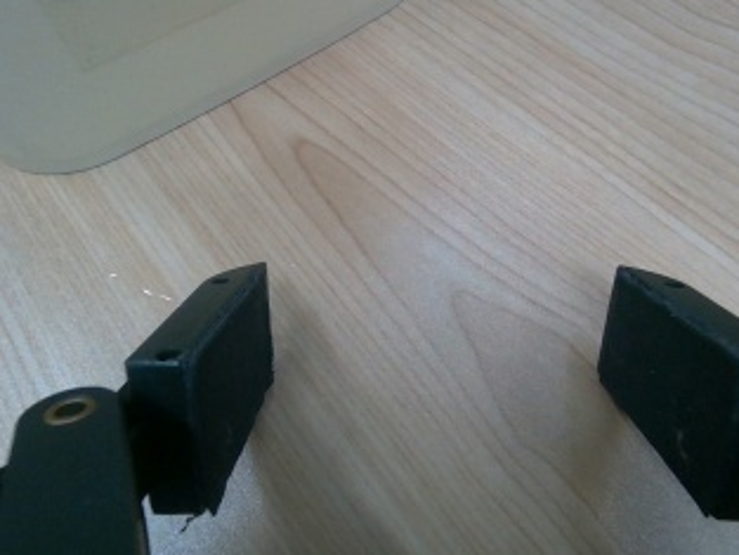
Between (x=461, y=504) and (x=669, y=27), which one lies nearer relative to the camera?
(x=461, y=504)

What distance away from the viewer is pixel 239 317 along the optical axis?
0.259 feet

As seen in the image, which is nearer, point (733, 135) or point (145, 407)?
point (145, 407)

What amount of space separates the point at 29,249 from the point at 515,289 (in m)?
0.11

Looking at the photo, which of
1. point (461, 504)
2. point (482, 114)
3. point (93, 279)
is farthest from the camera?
point (482, 114)

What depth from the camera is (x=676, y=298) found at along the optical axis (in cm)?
7.5

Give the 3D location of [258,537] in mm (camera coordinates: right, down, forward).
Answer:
(-20, 47, 92)

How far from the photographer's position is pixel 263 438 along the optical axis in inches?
3.95

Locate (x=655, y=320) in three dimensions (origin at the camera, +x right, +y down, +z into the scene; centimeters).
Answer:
(4.3, 0.6, 7.6)

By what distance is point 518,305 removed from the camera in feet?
0.37

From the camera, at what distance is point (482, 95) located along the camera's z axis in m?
0.14

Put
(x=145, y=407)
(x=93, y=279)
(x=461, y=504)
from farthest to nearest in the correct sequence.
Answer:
(x=93, y=279)
(x=461, y=504)
(x=145, y=407)

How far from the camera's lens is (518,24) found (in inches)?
6.21

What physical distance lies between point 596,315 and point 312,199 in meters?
0.07

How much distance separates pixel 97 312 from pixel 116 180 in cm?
3.8

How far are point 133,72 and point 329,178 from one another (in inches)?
2.06

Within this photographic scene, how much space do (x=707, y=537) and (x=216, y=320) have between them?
0.09m

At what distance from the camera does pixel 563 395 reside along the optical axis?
0.10 meters

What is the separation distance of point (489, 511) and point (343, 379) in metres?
0.04

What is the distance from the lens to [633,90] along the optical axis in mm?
142

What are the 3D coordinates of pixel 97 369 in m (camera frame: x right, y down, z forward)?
(-0.057, 0.019, 0.108)

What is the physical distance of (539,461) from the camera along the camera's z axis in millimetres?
96

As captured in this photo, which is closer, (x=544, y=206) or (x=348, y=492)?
(x=348, y=492)
